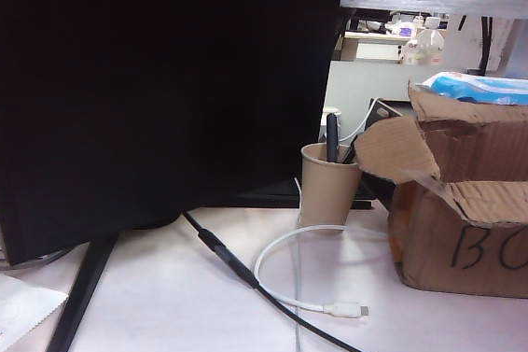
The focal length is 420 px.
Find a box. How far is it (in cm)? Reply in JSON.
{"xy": [456, 161], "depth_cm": 42.9}
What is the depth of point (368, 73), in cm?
66.9
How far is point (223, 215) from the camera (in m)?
0.531
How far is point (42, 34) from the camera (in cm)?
27.0
